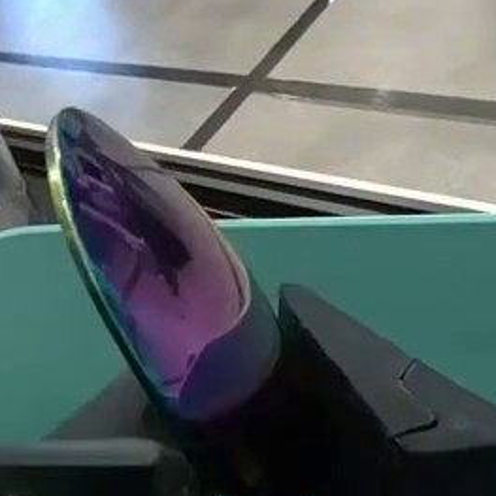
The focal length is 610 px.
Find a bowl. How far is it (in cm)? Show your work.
Pixel: (219, 370)
Opposite edges: (59, 111), (243, 403)
Size in pixels = √((243 − 59)² + (403 − 111)²) = 345 px
Physical size ≈ 4.4 cm
Distance from the camera = focal length × physical size / size in pixels = 610 × 4.4 / 345 = 7.8 cm
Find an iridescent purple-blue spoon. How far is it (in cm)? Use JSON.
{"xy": [157, 287], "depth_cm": 7.2}
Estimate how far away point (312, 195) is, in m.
0.317
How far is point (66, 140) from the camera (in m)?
0.078
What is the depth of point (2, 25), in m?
3.042
